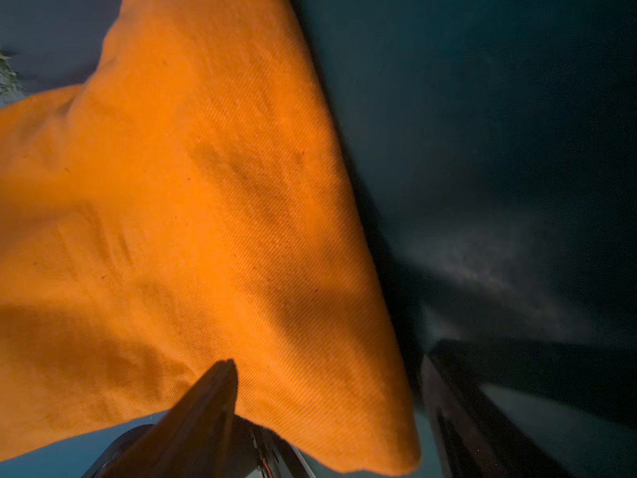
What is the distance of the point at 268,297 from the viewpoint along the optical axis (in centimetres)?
10.0

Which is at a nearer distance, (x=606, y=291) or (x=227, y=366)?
(x=606, y=291)

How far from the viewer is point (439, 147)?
0.234 feet

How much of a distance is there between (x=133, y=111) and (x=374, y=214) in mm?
126

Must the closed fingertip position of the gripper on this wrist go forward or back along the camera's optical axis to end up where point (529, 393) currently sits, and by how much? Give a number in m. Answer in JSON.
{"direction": "back", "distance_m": 0.027}

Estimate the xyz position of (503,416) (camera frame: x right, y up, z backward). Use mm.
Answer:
(48, -43, -69)

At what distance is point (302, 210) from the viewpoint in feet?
0.31

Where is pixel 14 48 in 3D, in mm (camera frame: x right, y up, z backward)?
(-238, 138, -208)

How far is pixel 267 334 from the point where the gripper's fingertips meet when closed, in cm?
3.0

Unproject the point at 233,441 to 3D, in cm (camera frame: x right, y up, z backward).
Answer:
(-8.3, -18.5, -26.7)

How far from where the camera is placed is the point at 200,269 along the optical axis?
133 millimetres

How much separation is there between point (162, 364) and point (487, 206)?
0.19m

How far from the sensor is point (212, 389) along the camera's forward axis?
7.7cm

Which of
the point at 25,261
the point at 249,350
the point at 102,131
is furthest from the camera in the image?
the point at 25,261

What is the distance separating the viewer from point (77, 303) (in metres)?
0.18

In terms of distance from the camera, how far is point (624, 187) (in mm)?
47

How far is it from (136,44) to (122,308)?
14.3 centimetres

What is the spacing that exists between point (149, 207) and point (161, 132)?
0.04 meters

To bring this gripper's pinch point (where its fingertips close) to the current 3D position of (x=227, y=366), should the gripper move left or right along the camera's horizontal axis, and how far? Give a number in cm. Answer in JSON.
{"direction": "left", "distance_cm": 3.6}

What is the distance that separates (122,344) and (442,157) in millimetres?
212

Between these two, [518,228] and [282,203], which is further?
[282,203]

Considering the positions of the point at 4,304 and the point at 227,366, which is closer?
the point at 227,366

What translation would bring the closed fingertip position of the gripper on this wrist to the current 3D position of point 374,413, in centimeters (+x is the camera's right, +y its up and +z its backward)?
(1.2, -0.2, 1.0)

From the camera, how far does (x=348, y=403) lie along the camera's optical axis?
0.288ft

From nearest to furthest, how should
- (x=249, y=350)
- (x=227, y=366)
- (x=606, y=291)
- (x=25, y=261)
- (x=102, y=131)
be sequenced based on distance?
1. (x=606, y=291)
2. (x=227, y=366)
3. (x=249, y=350)
4. (x=102, y=131)
5. (x=25, y=261)

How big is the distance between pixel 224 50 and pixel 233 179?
42 millimetres

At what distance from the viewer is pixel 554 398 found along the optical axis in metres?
0.06
